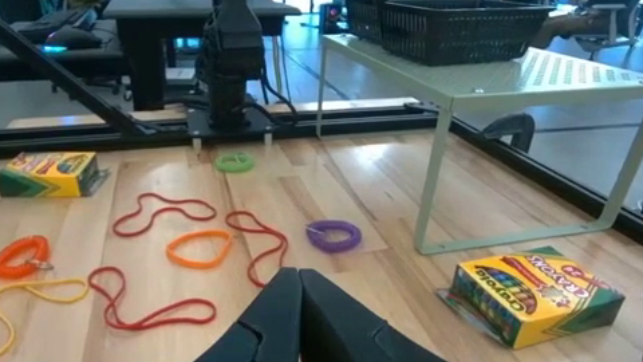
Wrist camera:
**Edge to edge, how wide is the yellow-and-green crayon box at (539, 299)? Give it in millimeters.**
105 mm

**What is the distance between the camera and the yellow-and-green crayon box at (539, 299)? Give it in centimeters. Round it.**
32 cm

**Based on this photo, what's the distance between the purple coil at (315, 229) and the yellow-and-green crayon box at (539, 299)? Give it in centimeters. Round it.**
20 cm

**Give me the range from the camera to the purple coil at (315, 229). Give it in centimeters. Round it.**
45 cm

